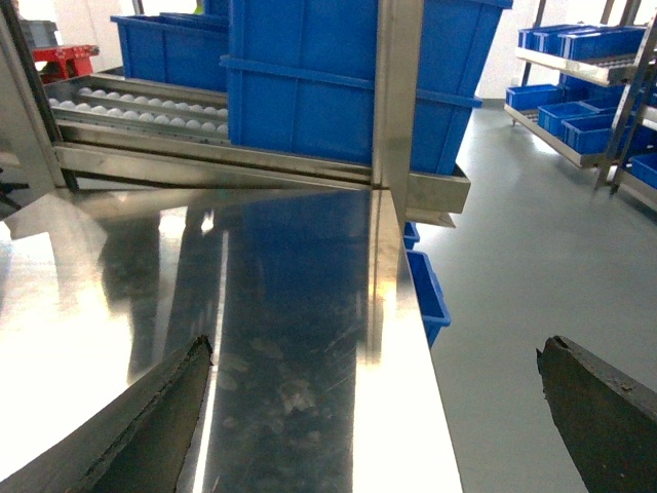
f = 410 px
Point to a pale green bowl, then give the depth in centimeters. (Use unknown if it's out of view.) unknown
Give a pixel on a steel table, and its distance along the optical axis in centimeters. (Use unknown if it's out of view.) (299, 297), 47.1 cm
